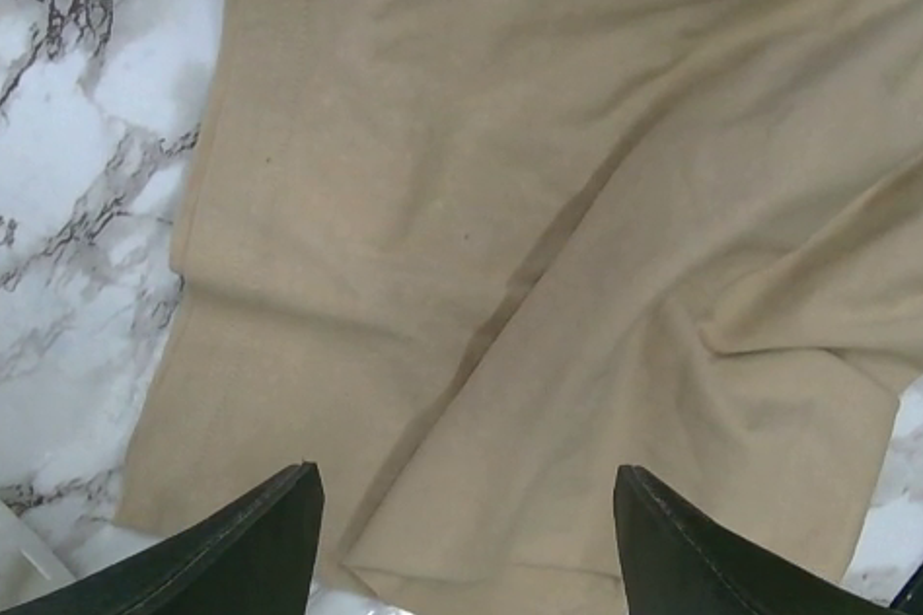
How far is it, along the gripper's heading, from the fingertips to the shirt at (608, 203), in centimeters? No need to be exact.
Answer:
13 cm.
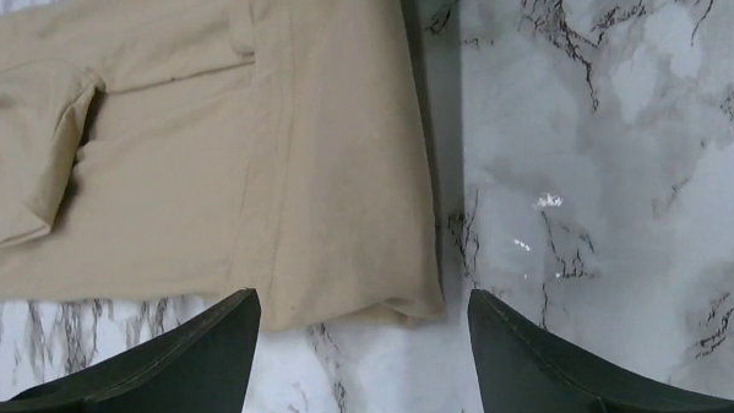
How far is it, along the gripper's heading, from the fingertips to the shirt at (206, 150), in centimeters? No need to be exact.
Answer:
13 cm.
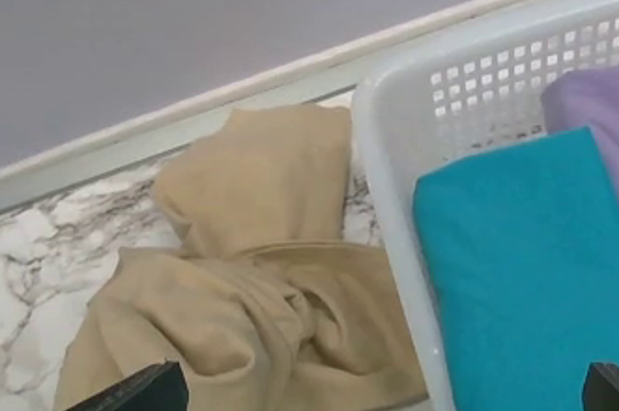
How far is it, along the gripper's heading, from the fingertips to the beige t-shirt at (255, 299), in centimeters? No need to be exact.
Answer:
18 cm.
